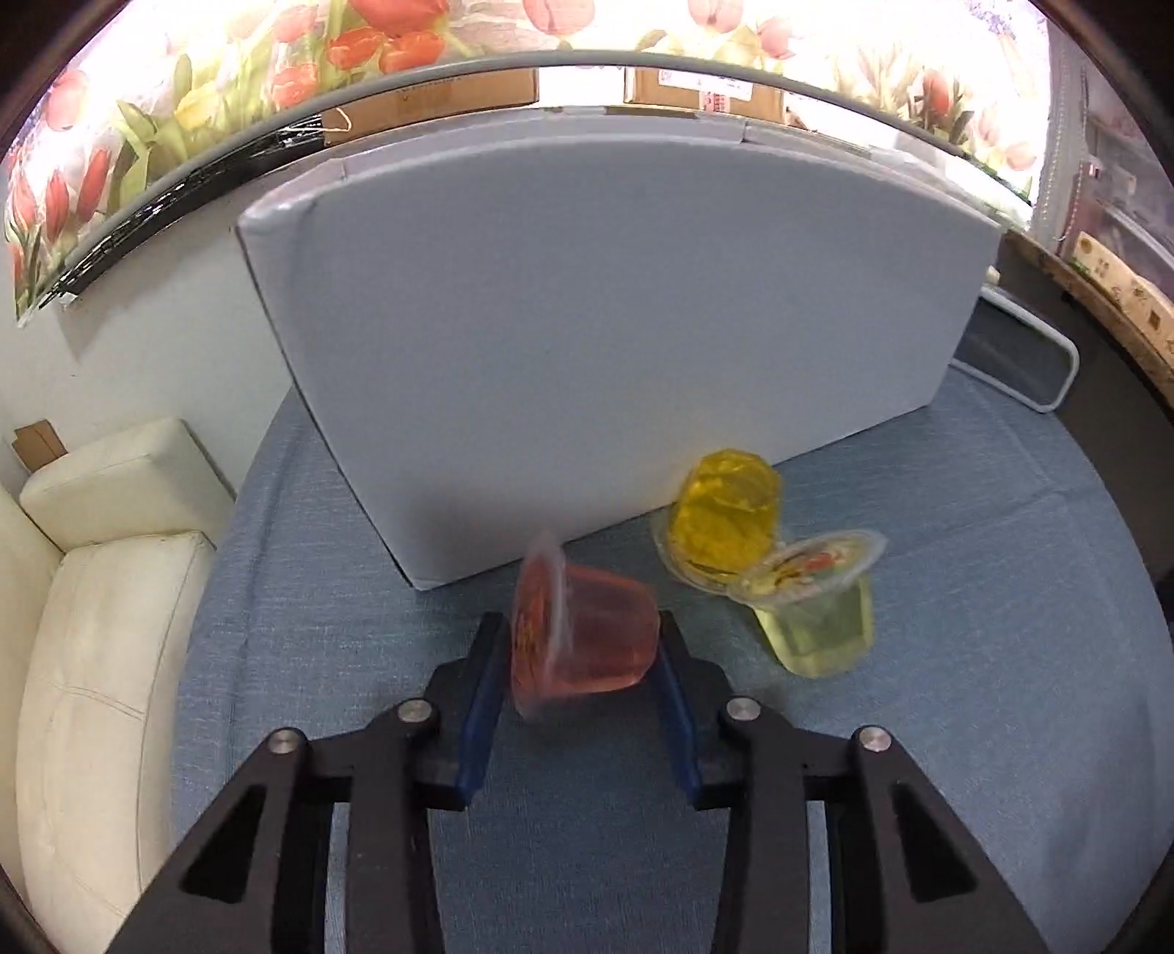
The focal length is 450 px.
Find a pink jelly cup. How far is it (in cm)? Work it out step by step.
Location: (585, 627)
Edge pixels: (513, 625), (658, 630)
Span in pixels = sqrt((658 - 513)^2 + (630 - 625)^2) = 145 px
Physical span ≈ 3.7 cm
Distance = focal length * physical span / span in pixels = 450 * 3.7 / 145 = 11.5 cm
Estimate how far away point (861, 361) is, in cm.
14.2
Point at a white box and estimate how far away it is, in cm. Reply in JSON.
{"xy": [519, 316], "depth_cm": 8.4}
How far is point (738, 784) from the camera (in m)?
0.064
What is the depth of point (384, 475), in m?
0.100
